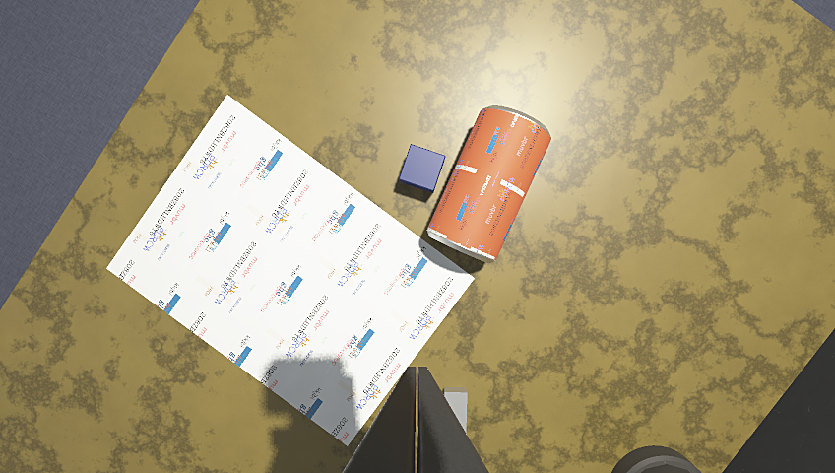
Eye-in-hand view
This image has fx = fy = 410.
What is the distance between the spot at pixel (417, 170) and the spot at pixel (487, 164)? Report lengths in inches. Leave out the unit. 2.6
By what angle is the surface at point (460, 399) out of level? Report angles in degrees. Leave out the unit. 0
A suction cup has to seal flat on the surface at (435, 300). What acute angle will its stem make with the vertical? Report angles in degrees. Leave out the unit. 0
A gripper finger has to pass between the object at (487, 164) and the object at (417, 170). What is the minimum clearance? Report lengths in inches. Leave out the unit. 0.3
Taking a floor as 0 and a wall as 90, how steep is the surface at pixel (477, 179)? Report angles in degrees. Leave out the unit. 23
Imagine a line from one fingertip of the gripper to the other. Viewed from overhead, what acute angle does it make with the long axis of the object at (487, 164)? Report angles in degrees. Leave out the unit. 66
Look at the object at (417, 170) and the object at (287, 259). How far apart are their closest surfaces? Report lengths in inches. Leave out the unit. 1.3
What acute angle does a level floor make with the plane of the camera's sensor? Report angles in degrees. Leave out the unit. 3
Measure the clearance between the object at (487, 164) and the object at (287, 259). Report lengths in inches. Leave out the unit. 0.5
